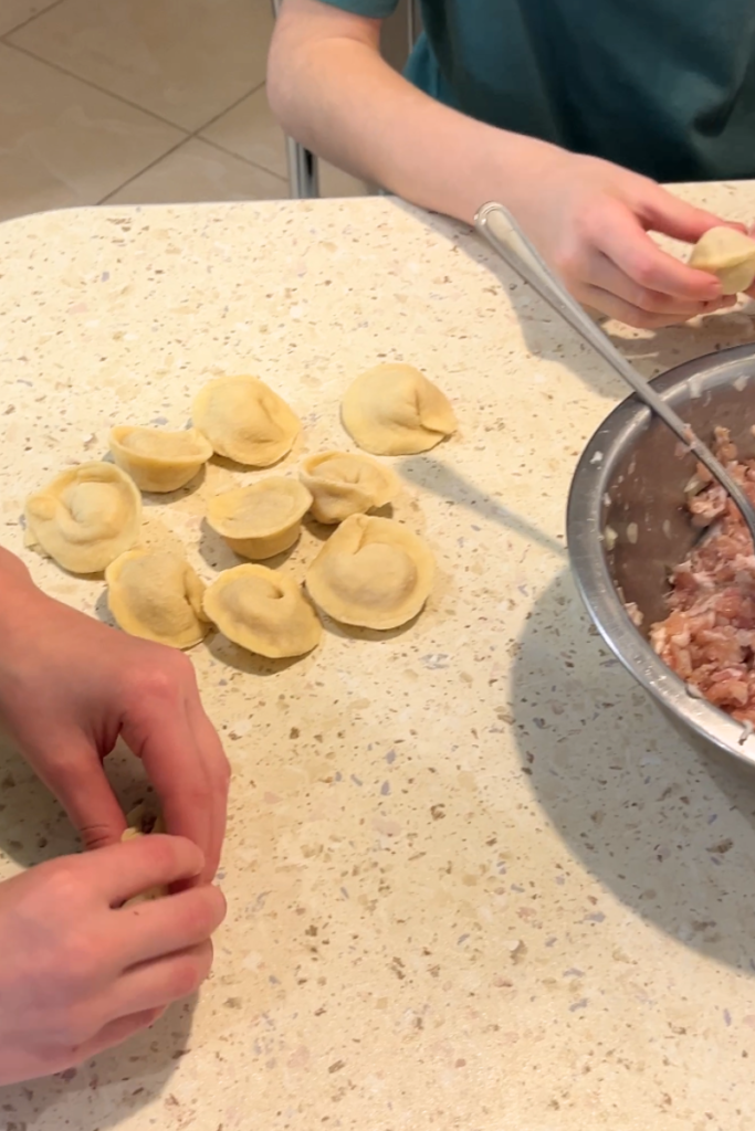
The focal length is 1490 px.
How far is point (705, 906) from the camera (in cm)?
58.3
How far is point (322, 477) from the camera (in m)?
0.683
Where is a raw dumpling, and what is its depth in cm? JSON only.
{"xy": [371, 573], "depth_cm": 64.7}
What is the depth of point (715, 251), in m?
0.690
